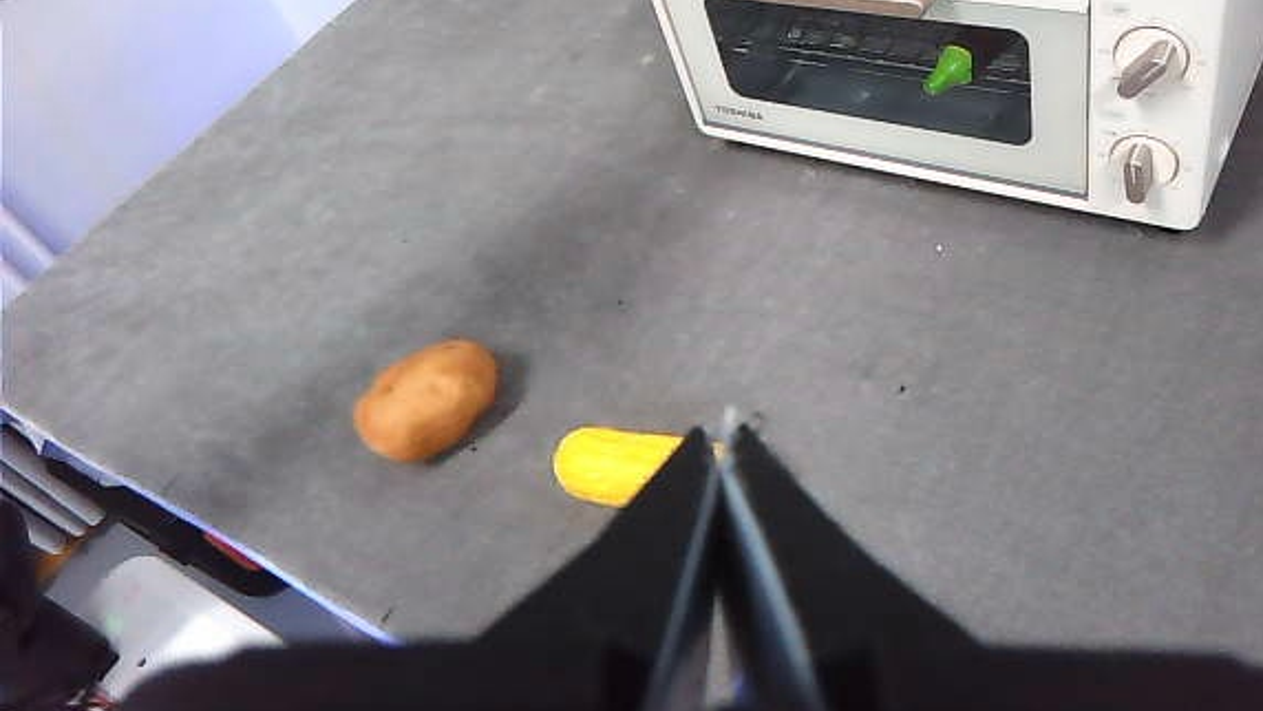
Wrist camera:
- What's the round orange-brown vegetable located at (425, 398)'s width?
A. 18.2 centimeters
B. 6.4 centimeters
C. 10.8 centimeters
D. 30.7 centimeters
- B.
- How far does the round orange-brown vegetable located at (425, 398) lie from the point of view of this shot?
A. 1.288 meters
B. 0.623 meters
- B.
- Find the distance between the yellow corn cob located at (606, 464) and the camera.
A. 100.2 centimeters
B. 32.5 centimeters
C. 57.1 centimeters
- C.
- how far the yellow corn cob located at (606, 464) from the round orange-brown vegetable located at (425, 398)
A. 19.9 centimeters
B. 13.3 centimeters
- B.
